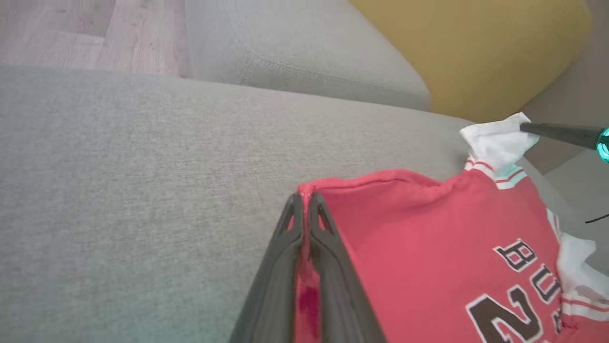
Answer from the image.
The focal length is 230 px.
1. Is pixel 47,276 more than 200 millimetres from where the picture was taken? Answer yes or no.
no
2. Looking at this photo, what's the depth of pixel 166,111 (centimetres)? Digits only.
17.7
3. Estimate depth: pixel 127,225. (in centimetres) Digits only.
11.6
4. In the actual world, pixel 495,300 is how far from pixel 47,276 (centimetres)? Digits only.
27.1
